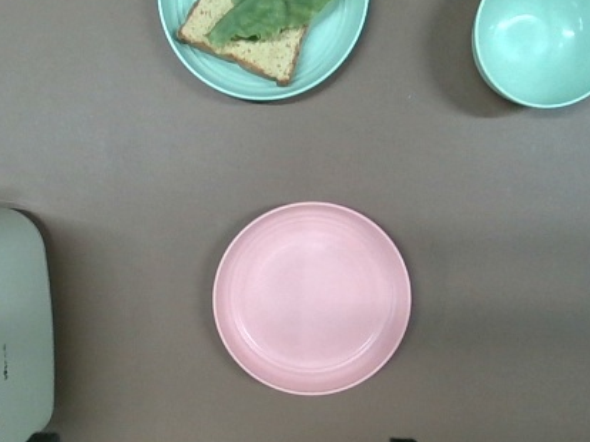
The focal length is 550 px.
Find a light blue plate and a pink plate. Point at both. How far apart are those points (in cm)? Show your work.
Light blue plate: pixel (334, 32), depth: about 53.3 cm
Pink plate: pixel (311, 294), depth: about 57.6 cm
Offset across the image: about 25.7 cm
Depth offset = 57.6 - 53.3 = 4.3 cm
Straight-line distance = sqrt(offset across the image^2 + depth offset^2) = sqrt(25.7^2 + 4.3^2) = 26.1 cm
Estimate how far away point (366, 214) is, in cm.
56.6
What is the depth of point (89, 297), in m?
0.588
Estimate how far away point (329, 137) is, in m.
0.555
